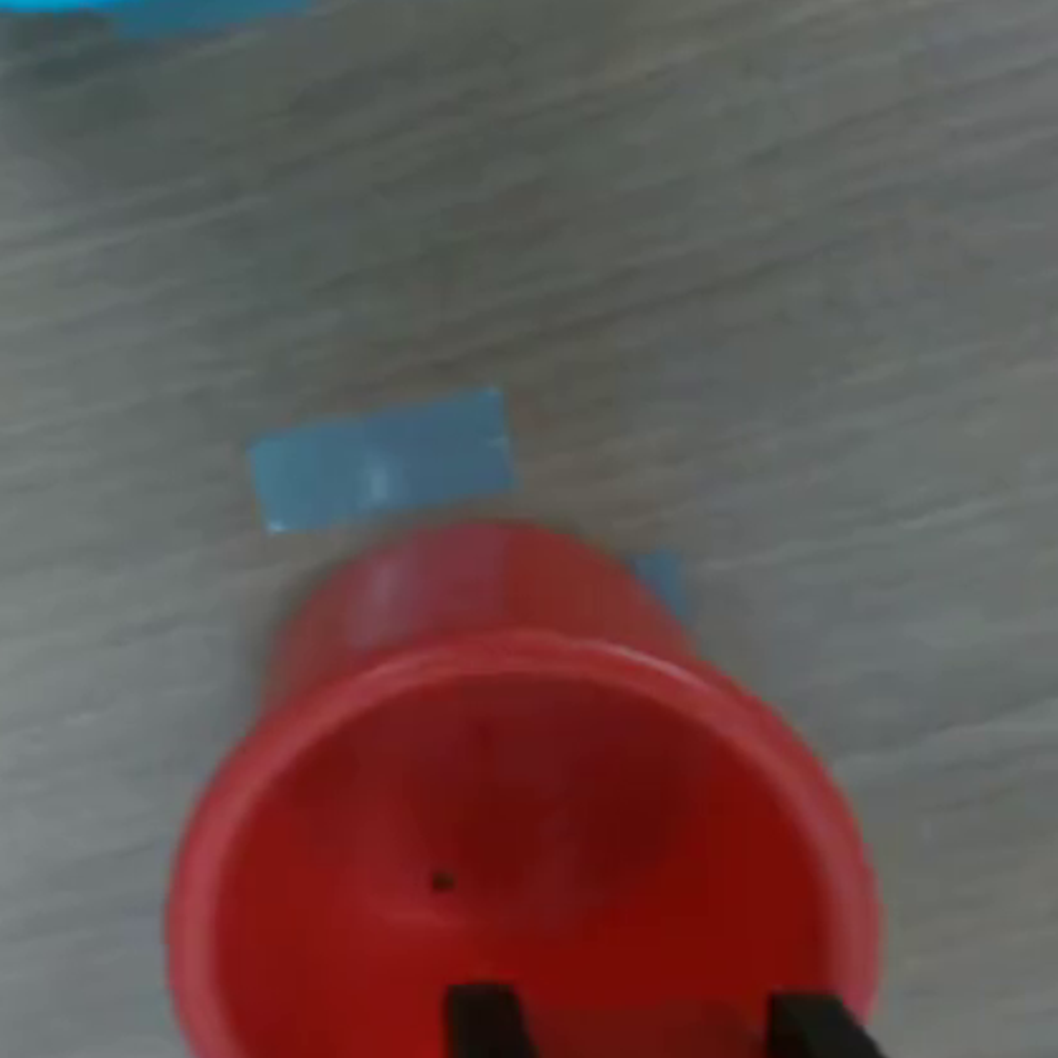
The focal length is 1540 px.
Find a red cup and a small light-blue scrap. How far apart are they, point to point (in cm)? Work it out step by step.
Red cup: pixel (497, 780), depth ~ 27.0 cm
Small light-blue scrap: pixel (434, 451), depth ~ 26.2 cm
Offset across the image ~ 5.8 cm
Depth offset = 27.0 - 26.2 = 0.8 cm
Straight-line distance = sqrt(offset across the image**2 + depth offset**2) = sqrt(5.8**2 + 0.8**2) = 5.9 cm
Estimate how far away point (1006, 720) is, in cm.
27.6
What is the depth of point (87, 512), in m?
0.267
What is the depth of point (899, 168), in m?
0.245
